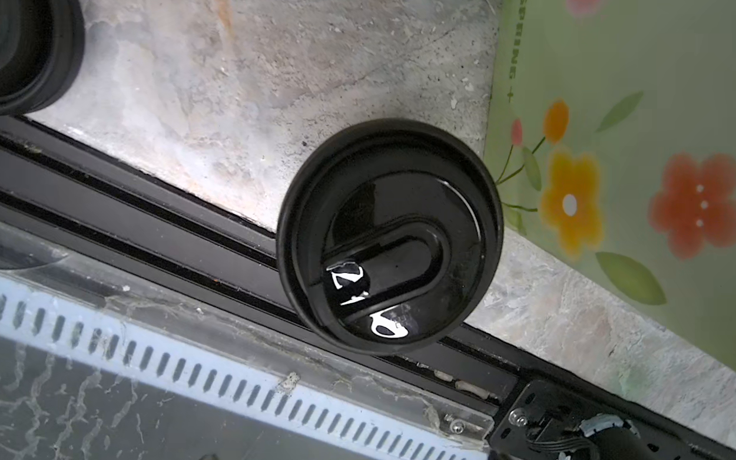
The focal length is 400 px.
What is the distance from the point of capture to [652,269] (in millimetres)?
136

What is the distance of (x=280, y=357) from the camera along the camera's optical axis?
27.4 centimetres

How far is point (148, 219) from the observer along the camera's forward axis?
23.3 centimetres

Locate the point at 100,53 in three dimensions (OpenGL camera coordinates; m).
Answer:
(-0.143, 0.087, -0.208)

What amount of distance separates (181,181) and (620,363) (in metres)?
0.367

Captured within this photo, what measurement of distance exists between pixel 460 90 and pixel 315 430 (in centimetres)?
24.8

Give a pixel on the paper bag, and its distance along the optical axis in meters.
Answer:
[690,85], 0.123 meters

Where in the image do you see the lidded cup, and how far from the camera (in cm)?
(390, 235), 14.3 cm

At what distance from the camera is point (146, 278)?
0.243 meters

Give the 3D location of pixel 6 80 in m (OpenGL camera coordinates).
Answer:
(-0.174, 0.066, -0.183)

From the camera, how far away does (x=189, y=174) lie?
0.233m

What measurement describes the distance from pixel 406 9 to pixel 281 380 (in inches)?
9.36

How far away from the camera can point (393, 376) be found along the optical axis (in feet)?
0.982

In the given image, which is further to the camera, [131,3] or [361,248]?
[131,3]

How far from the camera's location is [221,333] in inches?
10.23

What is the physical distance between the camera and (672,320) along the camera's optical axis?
0.426 feet

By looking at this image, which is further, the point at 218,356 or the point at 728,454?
the point at 728,454

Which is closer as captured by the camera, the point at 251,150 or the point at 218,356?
the point at 251,150

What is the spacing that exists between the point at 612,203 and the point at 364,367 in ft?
0.645
